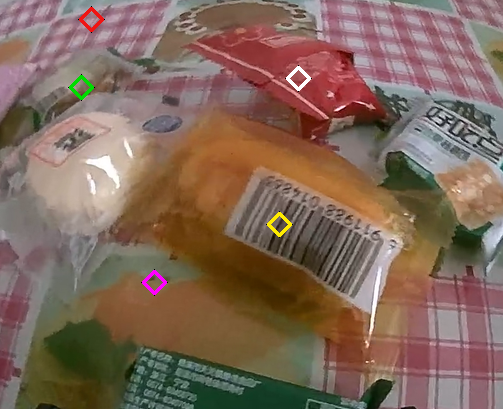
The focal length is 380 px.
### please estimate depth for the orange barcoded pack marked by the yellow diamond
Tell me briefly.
About 113 mm.

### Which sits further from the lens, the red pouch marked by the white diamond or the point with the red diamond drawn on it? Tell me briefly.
The point with the red diamond drawn on it sits farther back.

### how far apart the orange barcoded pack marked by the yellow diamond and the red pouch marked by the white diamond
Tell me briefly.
Best guess: 64 mm.

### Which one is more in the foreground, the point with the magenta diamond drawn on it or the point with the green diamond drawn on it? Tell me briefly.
The point with the magenta diamond drawn on it, I think.

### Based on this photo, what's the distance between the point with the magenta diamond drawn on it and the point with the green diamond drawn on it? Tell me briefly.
Straight line: 133 mm.

